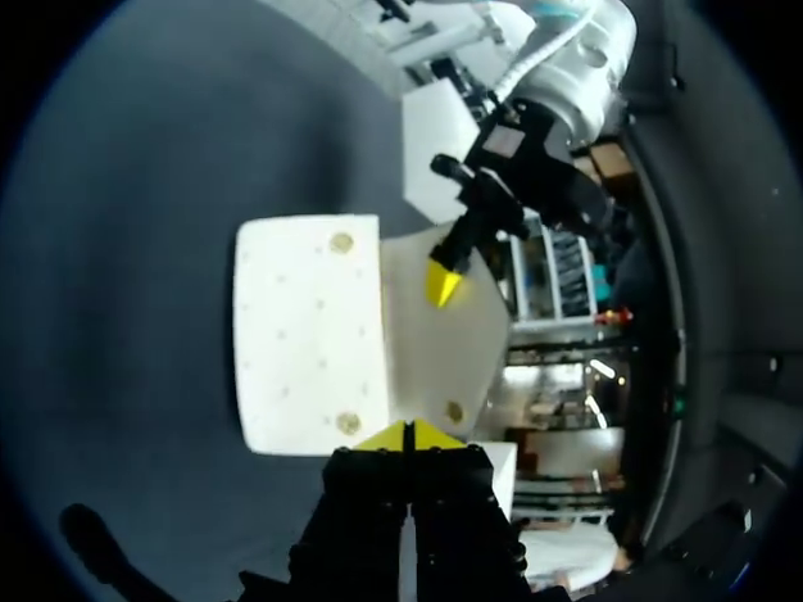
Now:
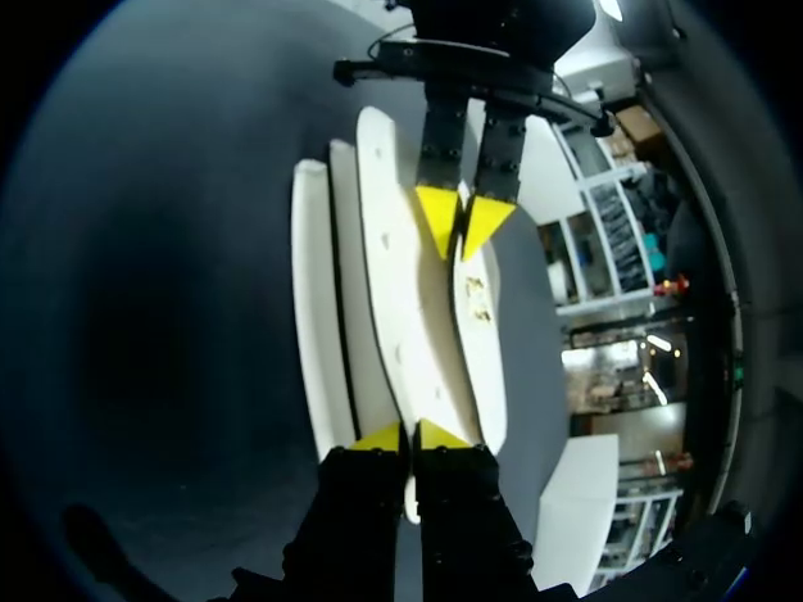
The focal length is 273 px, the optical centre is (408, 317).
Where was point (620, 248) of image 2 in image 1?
[567, 275]
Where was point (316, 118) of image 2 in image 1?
[249, 172]
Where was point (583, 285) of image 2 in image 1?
[524, 305]
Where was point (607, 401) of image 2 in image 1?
[545, 418]
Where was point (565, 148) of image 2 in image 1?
hidden
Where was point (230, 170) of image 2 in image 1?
[189, 217]
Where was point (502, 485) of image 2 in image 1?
hidden
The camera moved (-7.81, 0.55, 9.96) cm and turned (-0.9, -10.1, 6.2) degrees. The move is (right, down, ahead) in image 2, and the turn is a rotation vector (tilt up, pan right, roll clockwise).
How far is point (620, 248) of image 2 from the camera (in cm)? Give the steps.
Same point in image 1: (567, 275)
Lens distortion: too large to triangulate
Estimated depth: about 184.6 cm
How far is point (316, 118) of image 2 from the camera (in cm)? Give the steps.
Same point in image 1: (249, 172)
Lens distortion: too large to triangulate
Estimated depth: about 15.7 cm
